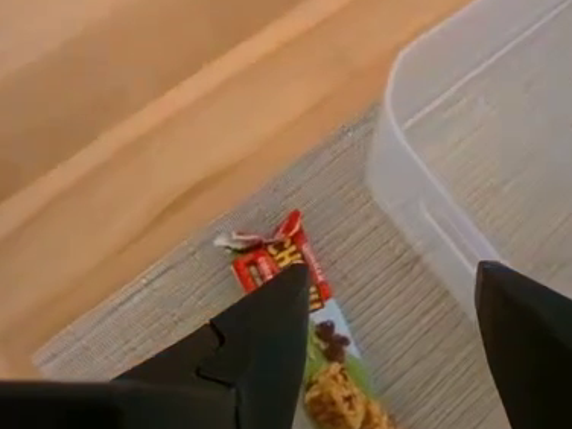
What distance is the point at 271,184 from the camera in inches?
8.86

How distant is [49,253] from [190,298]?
0.202 feet

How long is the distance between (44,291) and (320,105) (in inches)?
5.65

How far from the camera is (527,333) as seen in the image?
0.076 metres

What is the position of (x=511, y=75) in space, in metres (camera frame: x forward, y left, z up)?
(0.241, -0.116, 0.072)

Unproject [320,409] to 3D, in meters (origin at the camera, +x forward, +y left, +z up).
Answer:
(0.200, -0.014, -0.078)

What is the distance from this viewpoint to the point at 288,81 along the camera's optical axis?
0.769ft

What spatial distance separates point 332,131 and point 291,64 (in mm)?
39

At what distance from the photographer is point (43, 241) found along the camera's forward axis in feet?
0.710

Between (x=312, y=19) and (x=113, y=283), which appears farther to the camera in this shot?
(x=312, y=19)

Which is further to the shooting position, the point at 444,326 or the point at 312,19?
the point at 312,19

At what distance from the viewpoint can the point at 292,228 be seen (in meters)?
0.216

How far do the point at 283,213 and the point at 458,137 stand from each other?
0.307 ft

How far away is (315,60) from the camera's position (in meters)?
0.237

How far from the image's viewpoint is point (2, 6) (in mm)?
234

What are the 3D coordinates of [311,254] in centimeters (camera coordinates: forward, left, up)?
(21.7, -1.2, -1.8)

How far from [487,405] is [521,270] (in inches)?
2.49

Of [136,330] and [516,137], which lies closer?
[136,330]

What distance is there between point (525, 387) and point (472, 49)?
20.8 cm

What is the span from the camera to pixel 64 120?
8.89 inches

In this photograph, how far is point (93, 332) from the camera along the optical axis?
8.30 inches
